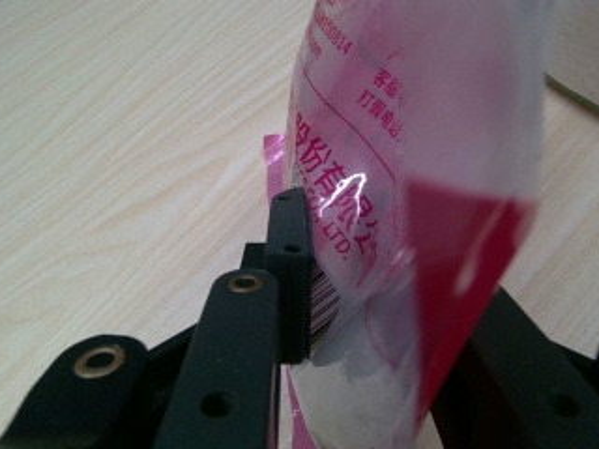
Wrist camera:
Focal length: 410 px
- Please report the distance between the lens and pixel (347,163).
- 0.094 m
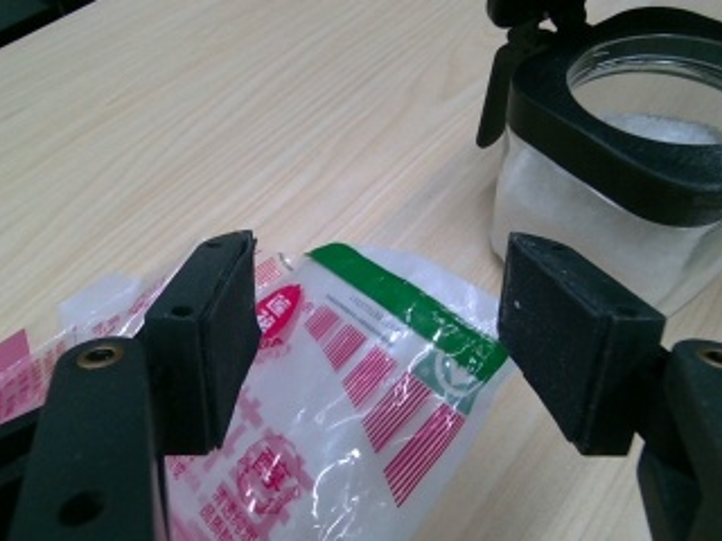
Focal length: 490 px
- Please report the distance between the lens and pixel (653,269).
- 0.152 m
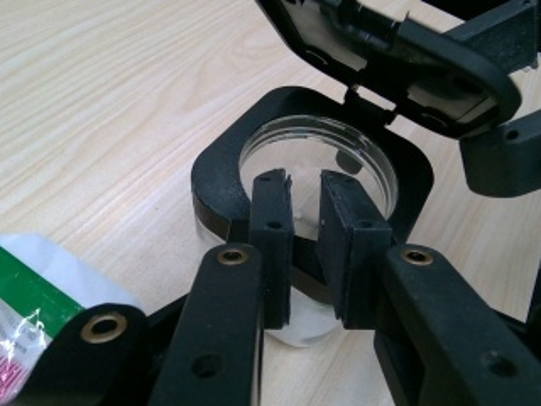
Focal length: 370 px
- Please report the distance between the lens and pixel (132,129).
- 0.238 m
